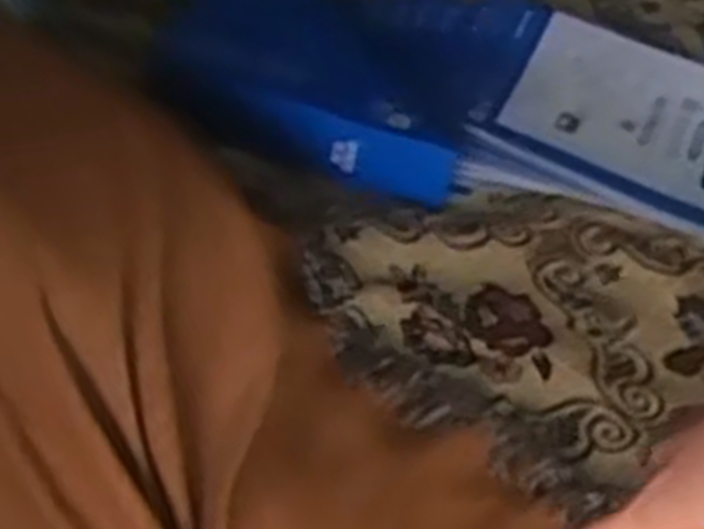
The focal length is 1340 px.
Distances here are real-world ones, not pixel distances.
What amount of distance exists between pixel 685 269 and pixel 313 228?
1.086 ft

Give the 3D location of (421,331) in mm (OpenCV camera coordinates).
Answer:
(55, 53, 1077)

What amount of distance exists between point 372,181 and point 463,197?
0.08 m

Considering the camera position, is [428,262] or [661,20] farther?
[661,20]

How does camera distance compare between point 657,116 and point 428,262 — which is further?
point 657,116

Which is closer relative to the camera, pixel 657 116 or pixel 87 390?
pixel 87 390

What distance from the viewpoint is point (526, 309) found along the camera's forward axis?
1119mm

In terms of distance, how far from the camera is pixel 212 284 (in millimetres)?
1010

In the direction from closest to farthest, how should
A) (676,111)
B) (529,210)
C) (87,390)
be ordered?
(87,390) → (529,210) → (676,111)

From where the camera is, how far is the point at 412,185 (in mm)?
1183

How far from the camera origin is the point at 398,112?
1.17 m

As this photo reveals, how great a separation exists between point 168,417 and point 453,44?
0.55m

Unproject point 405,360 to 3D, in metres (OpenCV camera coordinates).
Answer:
(0.041, 0.074, 1.051)

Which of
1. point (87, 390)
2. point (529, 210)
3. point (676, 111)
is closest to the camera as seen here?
point (87, 390)

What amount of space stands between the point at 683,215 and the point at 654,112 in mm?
133

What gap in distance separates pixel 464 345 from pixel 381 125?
0.703 ft

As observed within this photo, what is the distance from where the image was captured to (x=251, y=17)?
1.29 metres

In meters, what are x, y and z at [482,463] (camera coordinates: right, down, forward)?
(0.096, 0.147, 1.005)

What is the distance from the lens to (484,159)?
3.968ft

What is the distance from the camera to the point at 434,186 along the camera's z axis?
3.913ft

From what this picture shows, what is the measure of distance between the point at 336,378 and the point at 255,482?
0.11 metres

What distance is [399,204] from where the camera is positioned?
117.7cm

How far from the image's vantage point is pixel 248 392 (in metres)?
0.99
